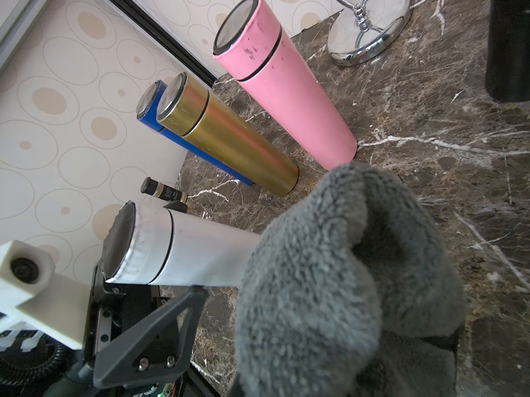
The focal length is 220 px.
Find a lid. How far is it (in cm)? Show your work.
Position in the image: (186, 95)
Edges: (167, 128), (197, 80)
Size in the image = sqrt((197 - 167)^2 + (128 - 80)^2) = 57 px
Real size ≈ 5.9 cm
Depth = focal length * real size / size in the image = 220 * 5.9 / 57 = 22.8 cm
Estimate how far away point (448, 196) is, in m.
0.243
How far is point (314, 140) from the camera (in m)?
0.284
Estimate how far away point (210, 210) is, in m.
0.527
